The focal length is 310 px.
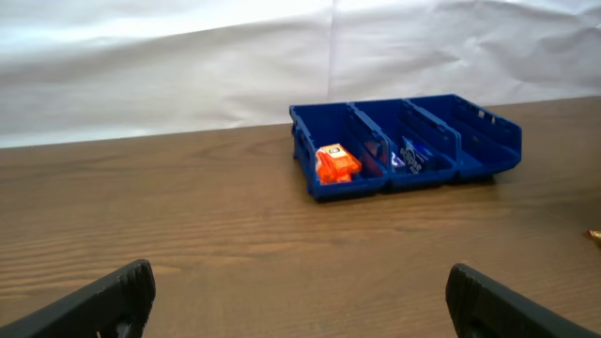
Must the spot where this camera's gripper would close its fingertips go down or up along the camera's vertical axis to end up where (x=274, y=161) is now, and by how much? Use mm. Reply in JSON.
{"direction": "up", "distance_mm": 50}

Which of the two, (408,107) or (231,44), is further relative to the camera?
(231,44)

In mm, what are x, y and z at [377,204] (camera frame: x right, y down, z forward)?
(110, 45, 398)

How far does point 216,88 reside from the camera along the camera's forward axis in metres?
0.56

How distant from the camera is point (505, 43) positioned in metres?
0.62

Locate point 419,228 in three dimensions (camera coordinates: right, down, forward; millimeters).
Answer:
(149, 70, 361)

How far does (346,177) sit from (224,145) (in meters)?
0.24

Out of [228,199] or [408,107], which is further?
[408,107]

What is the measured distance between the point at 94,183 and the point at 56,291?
0.20 metres

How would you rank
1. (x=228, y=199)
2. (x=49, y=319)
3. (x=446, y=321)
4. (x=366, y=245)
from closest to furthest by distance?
(x=49, y=319), (x=446, y=321), (x=366, y=245), (x=228, y=199)

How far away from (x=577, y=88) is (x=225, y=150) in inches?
32.73

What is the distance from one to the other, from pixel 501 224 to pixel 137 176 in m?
0.50

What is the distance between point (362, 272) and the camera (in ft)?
1.01

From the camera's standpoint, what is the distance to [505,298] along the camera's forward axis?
0.07 m

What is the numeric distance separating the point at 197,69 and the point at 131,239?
31.9 centimetres

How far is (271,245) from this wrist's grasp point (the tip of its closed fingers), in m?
0.25

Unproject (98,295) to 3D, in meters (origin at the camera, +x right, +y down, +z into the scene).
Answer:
(-0.049, 0.032, 0.076)

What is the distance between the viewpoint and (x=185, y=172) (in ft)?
1.54

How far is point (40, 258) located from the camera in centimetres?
32.2

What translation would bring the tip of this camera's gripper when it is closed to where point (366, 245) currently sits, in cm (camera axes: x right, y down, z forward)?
(8.1, 4.9, 24.3)

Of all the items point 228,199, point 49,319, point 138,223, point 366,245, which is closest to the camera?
point 49,319

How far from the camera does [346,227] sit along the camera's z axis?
0.36 m

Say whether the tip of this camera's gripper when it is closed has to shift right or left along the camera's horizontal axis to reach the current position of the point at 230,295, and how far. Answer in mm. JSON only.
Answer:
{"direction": "left", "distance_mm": 60}

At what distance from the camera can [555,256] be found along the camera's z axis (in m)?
0.32

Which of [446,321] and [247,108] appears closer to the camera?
[446,321]

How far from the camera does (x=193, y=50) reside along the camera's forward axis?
20.39 inches

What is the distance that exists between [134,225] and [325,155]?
0.26 m
